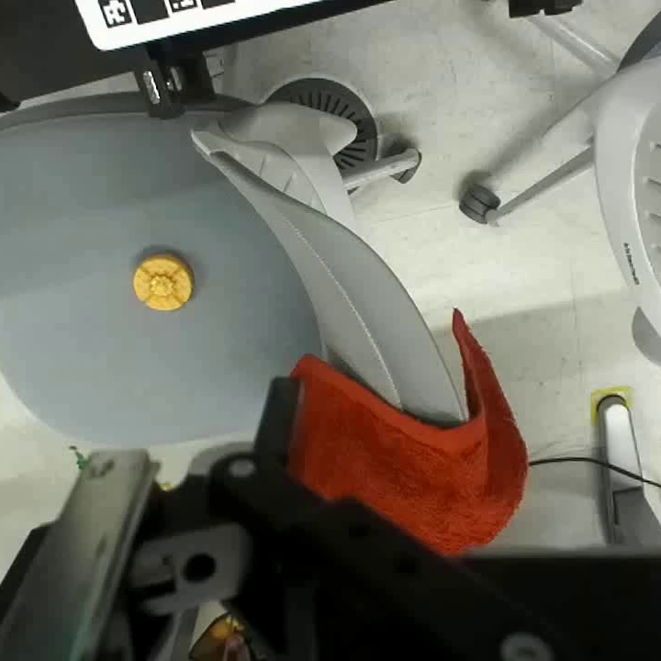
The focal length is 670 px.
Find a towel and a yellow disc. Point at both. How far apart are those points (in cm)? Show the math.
Towel: at (433, 476), depth: about 44.6 cm
Yellow disc: at (164, 274), depth: about 82.8 cm
Difference in the image plane: about 33.8 cm
Depth difference = 82.8 - 44.6 = 38.2 cm
Total distance = sqrt(difference in the image plane^2 + depth difference^2) = sqrt(33.8^2 + 38.2^2) = 51.0 cm
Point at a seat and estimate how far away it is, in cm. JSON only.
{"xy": [271, 145], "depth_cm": 70.2}
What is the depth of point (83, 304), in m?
0.860
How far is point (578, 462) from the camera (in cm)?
154.5
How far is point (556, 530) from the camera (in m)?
1.638
